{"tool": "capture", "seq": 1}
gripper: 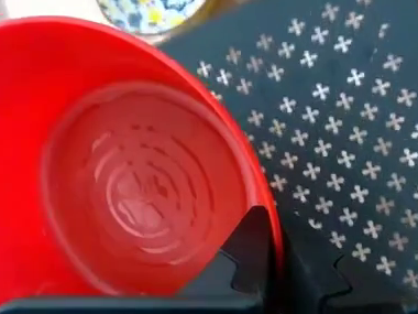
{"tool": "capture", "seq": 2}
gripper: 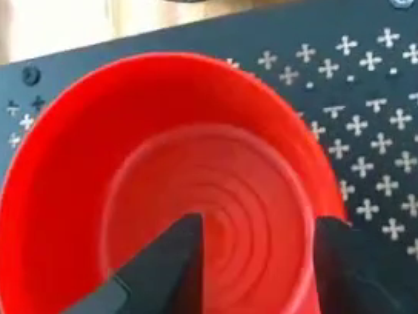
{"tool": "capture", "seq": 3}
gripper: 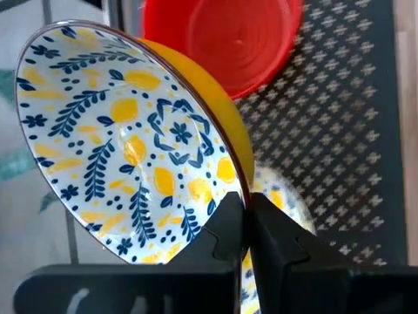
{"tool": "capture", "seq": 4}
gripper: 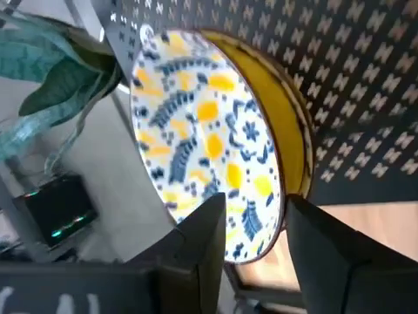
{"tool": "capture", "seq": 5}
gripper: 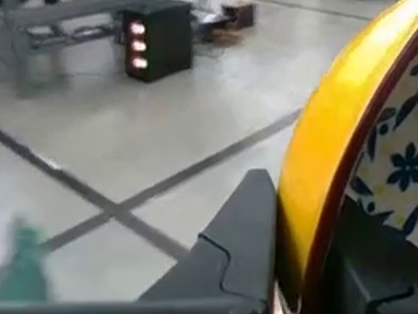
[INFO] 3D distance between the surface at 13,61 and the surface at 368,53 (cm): 374.7
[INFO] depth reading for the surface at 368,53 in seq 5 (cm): 8.6
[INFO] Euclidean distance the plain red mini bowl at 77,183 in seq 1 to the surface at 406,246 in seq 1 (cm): 14.0
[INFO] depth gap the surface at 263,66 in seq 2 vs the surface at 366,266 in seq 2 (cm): 12.6
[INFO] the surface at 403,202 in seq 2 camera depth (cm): 18.1
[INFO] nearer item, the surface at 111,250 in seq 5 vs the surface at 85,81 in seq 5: surface at 111,250 in seq 5
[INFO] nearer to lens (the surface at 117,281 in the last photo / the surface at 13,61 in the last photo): surface at 117,281 in the last photo
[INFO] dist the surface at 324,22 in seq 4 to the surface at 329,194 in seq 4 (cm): 11.0
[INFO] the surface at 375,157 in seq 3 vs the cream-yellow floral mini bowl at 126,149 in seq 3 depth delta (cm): 3.7
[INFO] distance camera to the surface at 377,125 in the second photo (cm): 18.8
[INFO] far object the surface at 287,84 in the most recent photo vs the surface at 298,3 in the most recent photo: surface at 298,3 in the most recent photo
